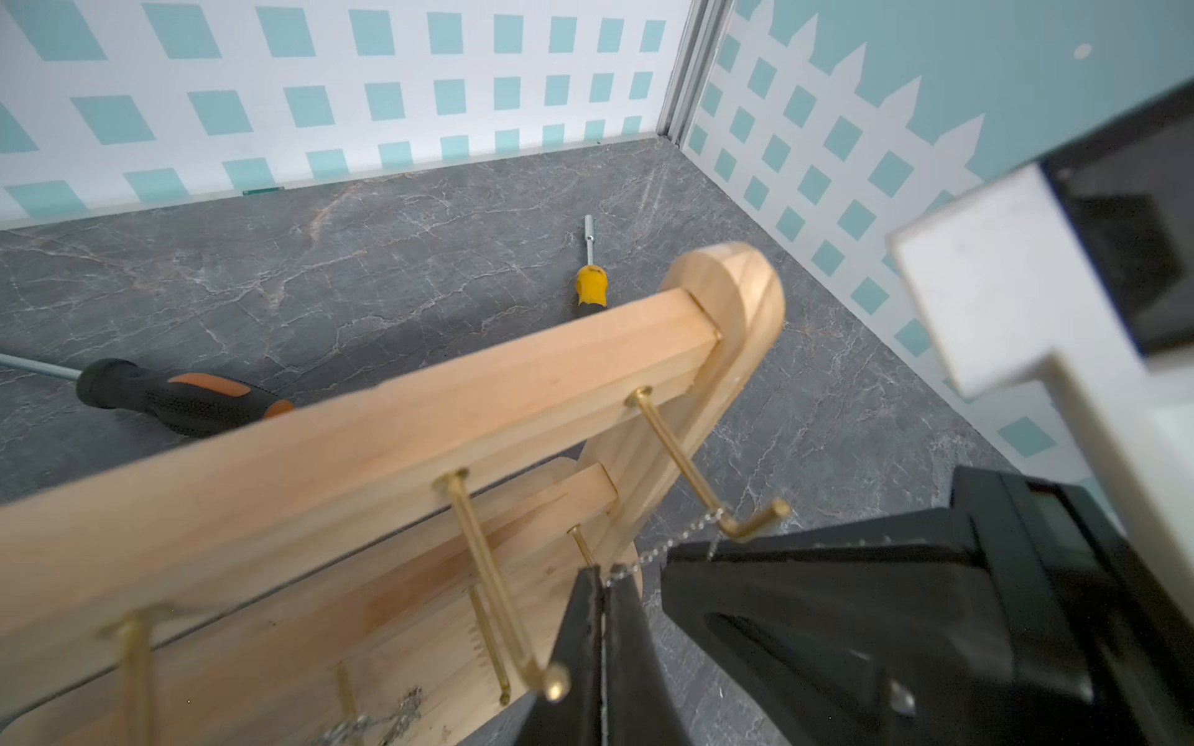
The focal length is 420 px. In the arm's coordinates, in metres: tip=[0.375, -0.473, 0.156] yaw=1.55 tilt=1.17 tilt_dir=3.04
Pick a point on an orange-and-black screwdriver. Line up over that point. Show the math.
Orange-and-black screwdriver: pixel (175, 401)
Where the gripper would land: (545, 667)
Offset right in the picture ≈ -0.196 m
Offset up in the picture ≈ 0.097 m
Picture right, in the arm's axes = (cos(yaw), sin(yaw)) = (cos(1.55), sin(1.55)) = (0.021, 1.000)
Picture up, in the arm's axes = (-sin(yaw), cos(yaw)) = (-1.000, 0.021)
Move = offset right × picture right + offset up × picture up = -0.196 × (0.021, 1.000) + 0.097 × (-1.000, 0.021) = (-0.101, -0.194) m
Goal = tip + move = (0.375, -0.473) + (-0.101, -0.194) = (0.274, -0.667) m
Distance to move = √((-0.101)² + (-0.194)²) = 0.219 m
Lined up to begin with (within 0.02 m)? 0.219 ≥ 0.02, so no
